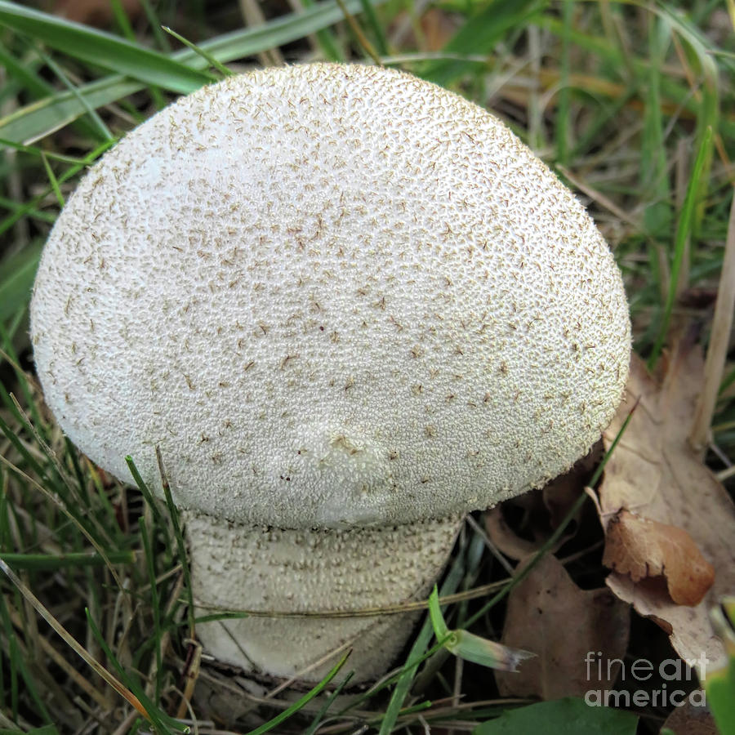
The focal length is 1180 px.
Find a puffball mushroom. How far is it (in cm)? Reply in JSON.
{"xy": [325, 338], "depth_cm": 17.1}
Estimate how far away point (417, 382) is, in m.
0.172
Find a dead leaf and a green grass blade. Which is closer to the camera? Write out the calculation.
Dead leaf: at (557, 650), depth: about 21.0 cm
Green grass blade: at (682, 240), depth: about 23.6 cm
Compare the depths: 21.0 < 23.6
Closer to the camera: dead leaf
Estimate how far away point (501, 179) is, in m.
0.184
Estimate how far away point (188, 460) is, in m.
0.175
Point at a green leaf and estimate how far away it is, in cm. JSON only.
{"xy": [485, 651], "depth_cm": 17.6}
